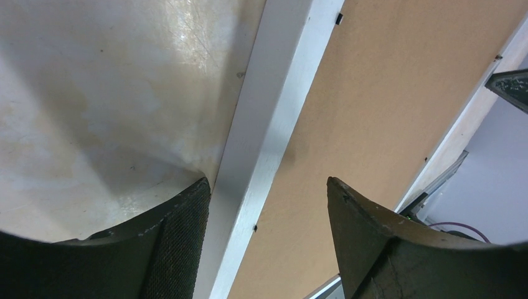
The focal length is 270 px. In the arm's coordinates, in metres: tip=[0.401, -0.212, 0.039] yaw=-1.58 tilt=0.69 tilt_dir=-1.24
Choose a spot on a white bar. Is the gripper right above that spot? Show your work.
White bar: pixel (297, 22)
Spot straight below the gripper: (268, 184)
Gap right in the image ~ 0.013 m
Gap up in the image ~ 0.082 m
Image right, in the arm's axes = (cos(yaw), sin(yaw)) = (cos(-1.58), sin(-1.58)) = (-0.009, -1.000)
Image up, in the arm's axes = (-sin(yaw), cos(yaw)) = (1.000, -0.009)
Move = gap right * image right + gap up * image up = 0.013 * (-0.009, -1.000) + 0.082 * (1.000, -0.009) = (0.082, -0.014) m
Target = tip + move = (0.401, -0.212) + (0.082, -0.014) = (0.483, -0.226) m
Distance to move = sqrt(0.082**2 + (-0.014)**2) = 0.083 m
Lined up (within 0.02 m)? 0.083 >= 0.02, so no
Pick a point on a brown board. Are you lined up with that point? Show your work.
Brown board: pixel (413, 48)
Spot straight below the gripper: (268, 184)
Gap right in the image ~ 0.146 m
Gap up in the image ~ 0.045 m
Image right, in the arm's axes = (cos(yaw), sin(yaw)) = (cos(-1.58), sin(-1.58)) = (-0.009, -1.000)
Image up, in the arm's axes = (-sin(yaw), cos(yaw)) = (1.000, -0.009)
Move = gap right * image right + gap up * image up = 0.146 * (-0.009, -1.000) + 0.045 * (1.000, -0.009) = (0.044, -0.146) m
Target = tip + move = (0.401, -0.212) + (0.044, -0.146) = (0.445, -0.358) m
Distance to move = sqrt(0.044**2 + (-0.146)**2) = 0.152 m
Lined up (within 0.02 m)? 0.152 >= 0.02, so no
